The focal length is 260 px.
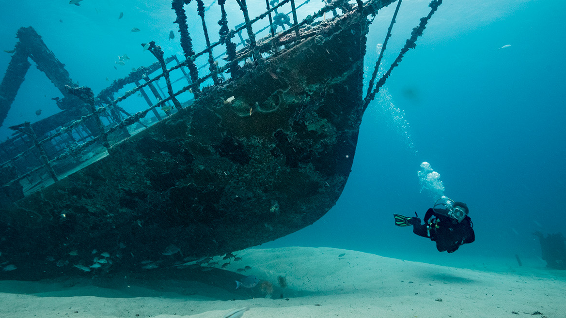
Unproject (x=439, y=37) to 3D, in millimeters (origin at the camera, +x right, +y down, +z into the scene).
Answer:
(36093, -27848, 53864)

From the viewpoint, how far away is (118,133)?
1201 cm

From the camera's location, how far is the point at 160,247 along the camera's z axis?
715 cm

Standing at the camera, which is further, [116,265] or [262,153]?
[116,265]

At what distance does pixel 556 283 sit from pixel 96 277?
16.2 meters

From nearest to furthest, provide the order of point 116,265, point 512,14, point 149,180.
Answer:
point 149,180 → point 116,265 → point 512,14

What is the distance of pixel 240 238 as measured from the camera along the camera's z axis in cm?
719

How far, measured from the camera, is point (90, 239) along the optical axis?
22.6ft

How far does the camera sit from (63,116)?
41.9 ft

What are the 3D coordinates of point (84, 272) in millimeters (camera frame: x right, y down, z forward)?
(-5086, 2918, 7561)

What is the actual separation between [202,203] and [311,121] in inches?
125

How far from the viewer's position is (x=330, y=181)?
6.21 metres

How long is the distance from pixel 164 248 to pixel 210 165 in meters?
2.98

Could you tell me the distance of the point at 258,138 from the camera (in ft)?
17.6

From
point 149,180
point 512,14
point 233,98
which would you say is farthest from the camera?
point 512,14

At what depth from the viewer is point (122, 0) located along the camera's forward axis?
32.5 meters

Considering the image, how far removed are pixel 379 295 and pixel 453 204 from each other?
9.97ft

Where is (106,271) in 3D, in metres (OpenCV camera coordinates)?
(-4.51, 2.88, 7.50)

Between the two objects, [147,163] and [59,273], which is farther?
[59,273]

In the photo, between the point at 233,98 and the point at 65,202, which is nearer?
the point at 233,98

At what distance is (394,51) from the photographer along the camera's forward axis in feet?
206

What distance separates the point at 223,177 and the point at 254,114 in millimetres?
1654

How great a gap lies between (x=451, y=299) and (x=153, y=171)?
7.35 meters
